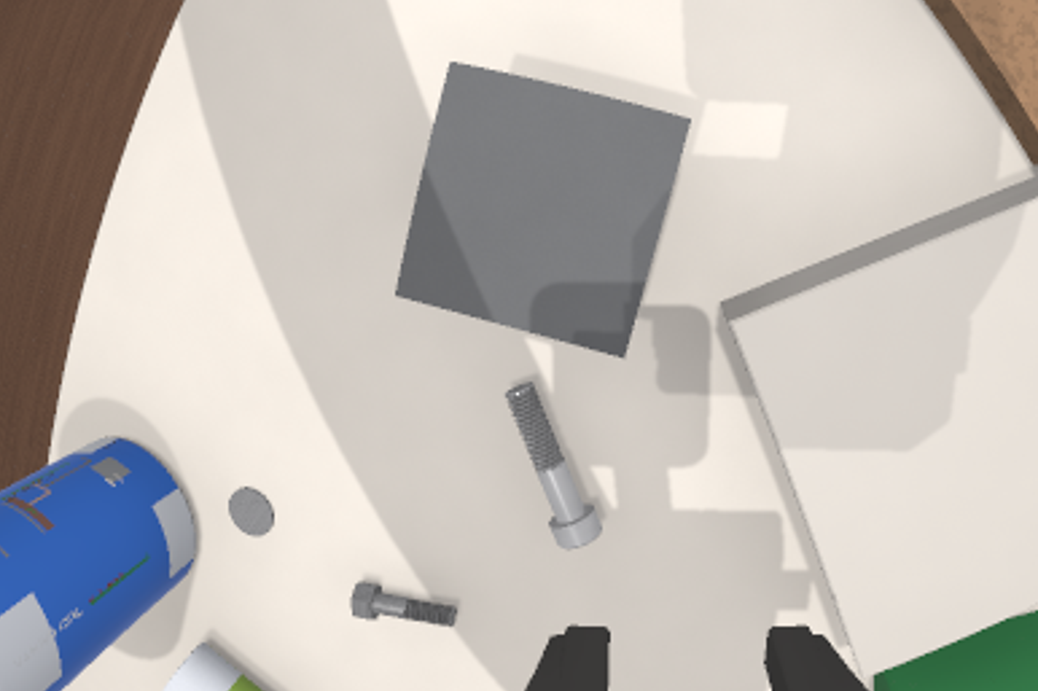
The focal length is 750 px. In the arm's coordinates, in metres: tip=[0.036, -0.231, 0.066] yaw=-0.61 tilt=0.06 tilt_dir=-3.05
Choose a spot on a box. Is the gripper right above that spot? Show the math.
Box: pixel (972, 410)
Going straight down, the gripper lands at: (677, 407)
Error right in the image ~ 0.081 m
Error up in the image ~ 0.011 m
Image right, in the arm's axes = (cos(yaw), sin(yaw)) = (cos(-0.61), sin(-0.61)) = (0.820, -0.573)
Image up, in the arm's axes = (-sin(yaw), cos(yaw)) = (0.573, 0.820)
Move = error right * image right + error up * image up = 0.081 * (0.820, -0.573) + 0.011 * (0.573, 0.820) = (0.073, -0.037) m
Target = tip + move = (0.036, -0.231) + (0.073, -0.037) = (0.109, -0.268) m
Length of the move = sqrt(0.073**2 + (-0.037)**2) = 0.082 m
Lined up (within 0.02 m)? 0.082 >= 0.02, so no
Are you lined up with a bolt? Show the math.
Bolt: pixel (552, 471)
Going straight down, the gripper lands at: (677, 407)
Error right in the image ~ -0.038 m
Error up in the image ~ -0.018 m
Image right, in the arm's axes = (cos(yaw), sin(yaw)) = (cos(-0.61), sin(-0.61)) = (0.820, -0.573)
Image up, in the arm's axes = (-sin(yaw), cos(yaw)) = (0.573, 0.820)
Move = error right * image right + error up * image up = -0.038 * (0.820, -0.573) + (-0.018) * (0.573, 0.820) = (-0.041, 0.007) m
Target = tip + move = (0.036, -0.231) + (-0.041, 0.007) = (-0.005, -0.224) m
Length of the move = sqrt((-0.041)**2 + 0.007**2) = 0.042 m
Lined up (within 0.02 m)? 0.042 >= 0.02, so no
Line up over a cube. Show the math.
Cube: pixel (541, 205)
Going straight down, the gripper lands at: (677, 407)
Error right in the image ~ -0.033 m
Error up in the image ~ 0.063 m
Image right, in the arm's axes = (cos(yaw), sin(yaw)) = (cos(-0.61), sin(-0.61)) = (0.820, -0.573)
Image up, in the arm's axes = (-sin(yaw), cos(yaw)) = (0.573, 0.820)
Move = error right * image right + error up * image up = -0.033 * (0.820, -0.573) + 0.063 * (0.573, 0.820) = (0.009, 0.071) m
Target = tip + move = (0.036, -0.231) + (0.009, 0.071) = (0.045, -0.160) m
Length of the move = sqrt(0.009**2 + 0.071**2) = 0.072 m
Lined up already (within 0.02 m)? 0.072 >= 0.02, so no
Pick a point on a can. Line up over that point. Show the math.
Can: pixel (28, 590)
Going straight down, the gripper lands at: (677, 407)
Error right in the image ~ -0.183 m
Error up in the image ~ -0.035 m
Image right, in the arm's axes = (cos(yaw), sin(yaw)) = (cos(-0.61), sin(-0.61)) = (0.820, -0.573)
Image up, in the arm's axes = (-sin(yaw), cos(yaw)) = (0.573, 0.820)
Move = error right * image right + error up * image up = -0.183 * (0.820, -0.573) + (-0.035) * (0.573, 0.820) = (-0.170, 0.076) m
Target = tip + move = (0.036, -0.231) + (-0.170, 0.076) = (-0.134, -0.155) m
Length of the move = sqrt((-0.170)**2 + 0.076**2) = 0.186 m
Lined up already (within 0.02 m)? 0.186 >= 0.02, so no
